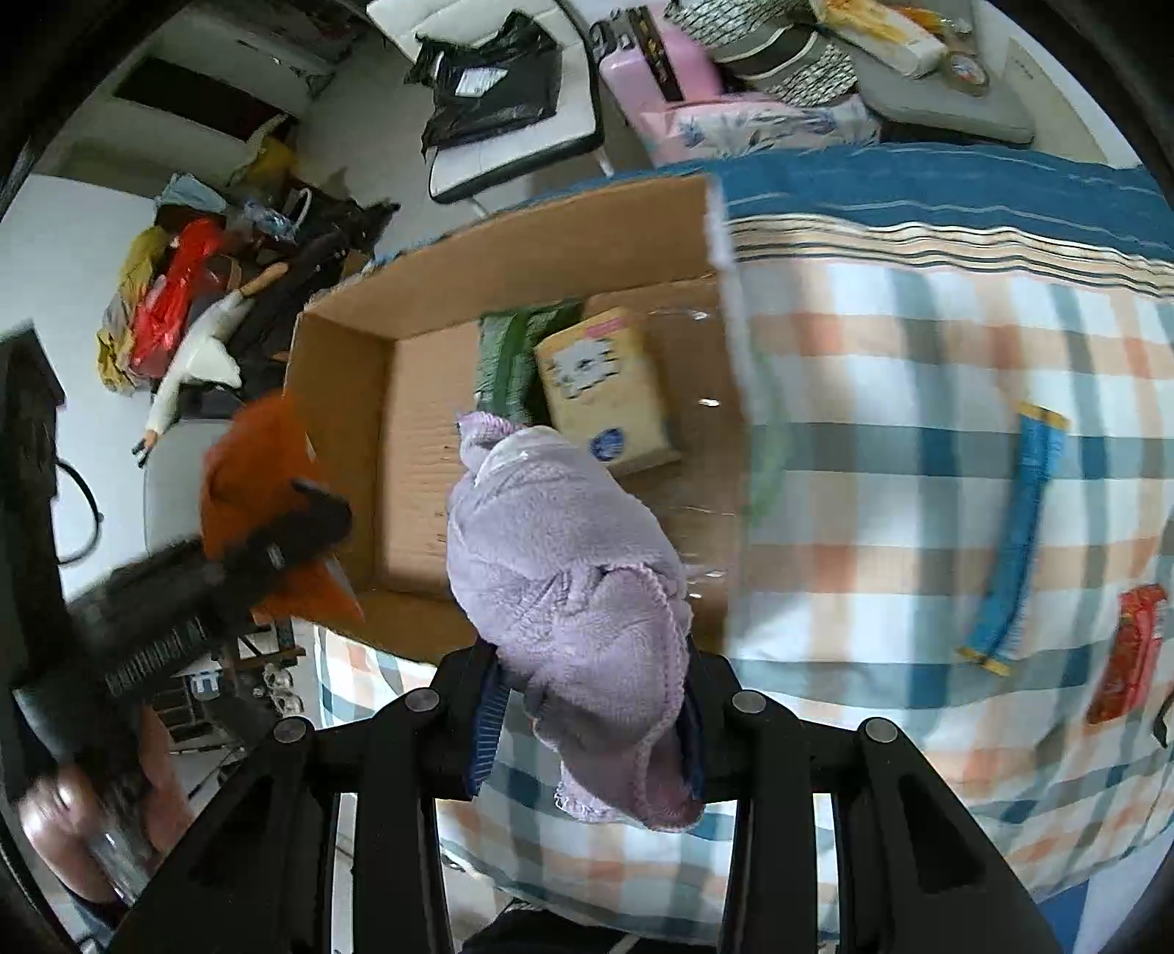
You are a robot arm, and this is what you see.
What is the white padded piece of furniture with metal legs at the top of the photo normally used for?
Sitting on
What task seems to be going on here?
Items are being moved into or out of an open box with grippers.
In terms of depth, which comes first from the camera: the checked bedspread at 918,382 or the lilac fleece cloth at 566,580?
lilac fleece cloth
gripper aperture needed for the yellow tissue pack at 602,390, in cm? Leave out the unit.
6.7
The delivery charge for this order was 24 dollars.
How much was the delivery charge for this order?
The delivery charge was 24 dollars.
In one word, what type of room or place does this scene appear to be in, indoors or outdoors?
Indoors
